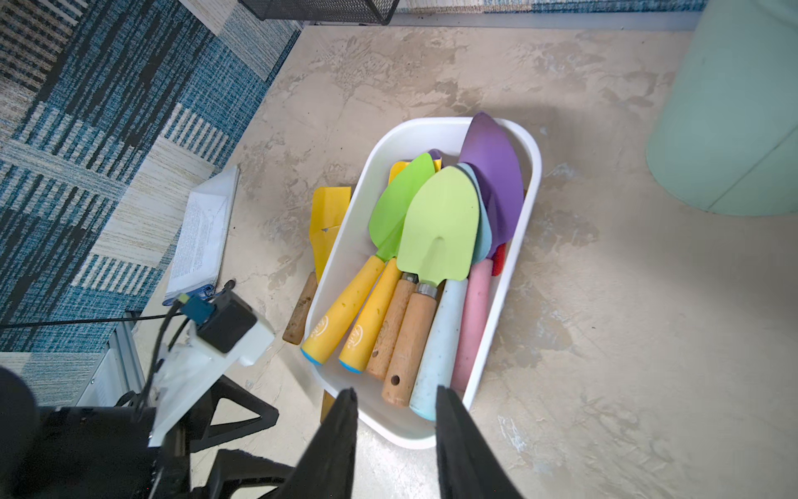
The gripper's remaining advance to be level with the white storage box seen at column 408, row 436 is 6cm.
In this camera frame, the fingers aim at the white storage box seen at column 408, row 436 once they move down.
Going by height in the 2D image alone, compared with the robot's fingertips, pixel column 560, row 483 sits lower.
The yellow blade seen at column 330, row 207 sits 30cm from the gripper's fingertips.
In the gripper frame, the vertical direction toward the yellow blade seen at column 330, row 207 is down.
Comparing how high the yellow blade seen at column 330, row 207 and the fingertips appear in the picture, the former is higher.
